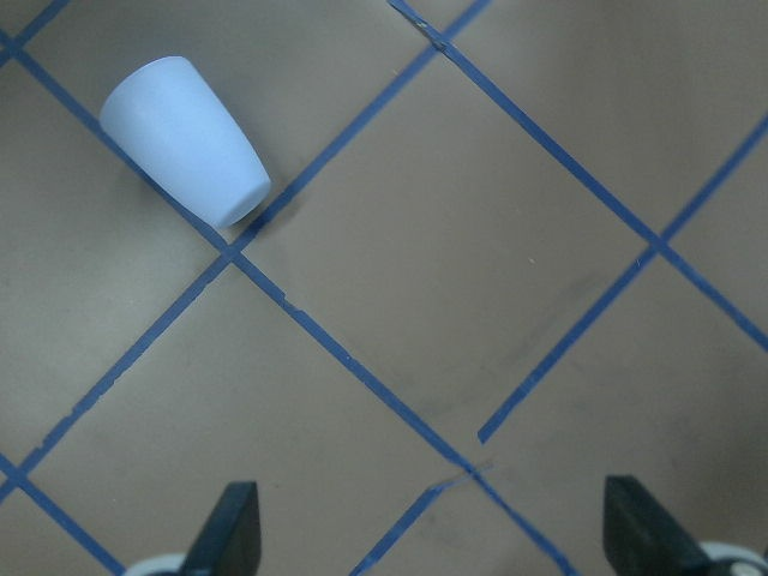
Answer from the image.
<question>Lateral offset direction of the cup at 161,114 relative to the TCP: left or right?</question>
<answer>I'd say left.</answer>
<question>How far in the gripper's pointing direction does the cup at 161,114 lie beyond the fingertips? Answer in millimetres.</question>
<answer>Approx. 218 mm.</answer>
